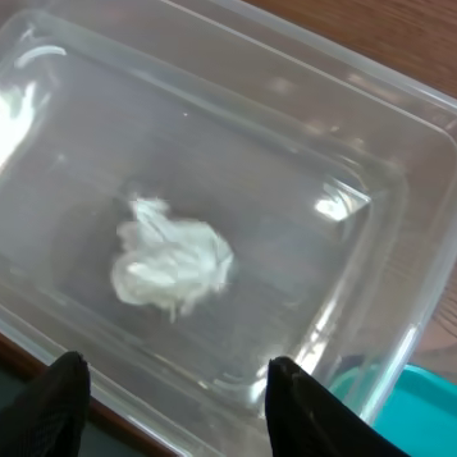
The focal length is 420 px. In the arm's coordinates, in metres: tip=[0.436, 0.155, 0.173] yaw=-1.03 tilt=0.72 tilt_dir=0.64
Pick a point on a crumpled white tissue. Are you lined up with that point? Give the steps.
Crumpled white tissue: pixel (168, 268)
Spot straight below the gripper: (198, 352)
Gap right in the picture ≈ -0.018 m
Gap up in the picture ≈ 0.049 m
Picture right, in the arm's axes = (cos(yaw), sin(yaw)) = (cos(-1.03), sin(-1.03)) = (0.515, -0.857)
Picture up, in the arm's axes = (-sin(yaw), cos(yaw)) = (0.857, 0.515)
Move = gap right * picture right + gap up * picture up = -0.018 * (0.515, -0.857) + 0.049 * (0.857, 0.515) = (0.033, 0.041) m
New position = tip + move = (0.436, 0.155) + (0.033, 0.041) = (0.469, 0.196) m
Length of the move = sqrt(0.033^2 + 0.041^2) = 0.053 m
Lined up (within 0.02 m)? 0.053 >= 0.02, so no
